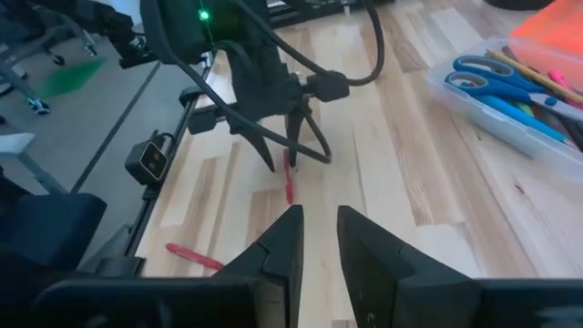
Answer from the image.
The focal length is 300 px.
Which one, the red pen at (180, 251) or the pink pen at (556, 76), is not the rightmost of the two?
the red pen
Scanning the photo from top to bottom, do you reach the pink pen at (556, 76) after the red pen at (180, 251)?
no
Shove the red pen at (180, 251) away from the pink pen at (556, 76): does it go left or right in this picture?
left
Reading the photo row by row from the top, which of the pink pen at (556, 76) or the red pen at (180, 251) would you reach first?
the pink pen
